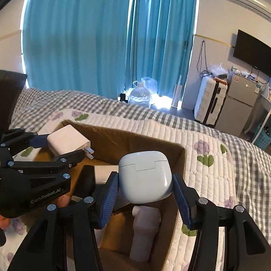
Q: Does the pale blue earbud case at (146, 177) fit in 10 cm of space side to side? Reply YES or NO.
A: YES
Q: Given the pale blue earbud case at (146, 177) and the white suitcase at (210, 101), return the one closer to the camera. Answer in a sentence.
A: The nearer one is the pale blue earbud case.
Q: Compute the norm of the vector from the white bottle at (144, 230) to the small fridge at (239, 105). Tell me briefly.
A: Approximately 165.6 cm.
